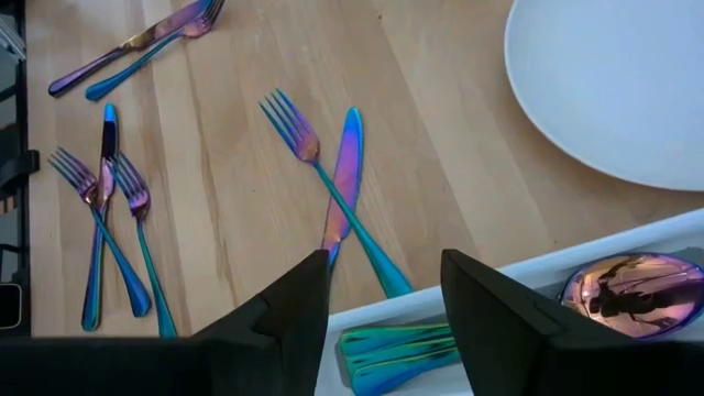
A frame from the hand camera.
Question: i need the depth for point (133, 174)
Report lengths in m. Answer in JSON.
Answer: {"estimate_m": 0.35}

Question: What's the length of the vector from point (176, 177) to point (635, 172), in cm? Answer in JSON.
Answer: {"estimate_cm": 36}

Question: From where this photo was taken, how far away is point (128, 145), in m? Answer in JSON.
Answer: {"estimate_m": 0.36}

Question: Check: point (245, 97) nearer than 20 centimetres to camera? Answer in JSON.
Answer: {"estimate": false}

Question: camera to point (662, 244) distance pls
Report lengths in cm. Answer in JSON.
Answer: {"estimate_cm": 20}

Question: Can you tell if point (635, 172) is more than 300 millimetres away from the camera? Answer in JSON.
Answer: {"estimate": false}

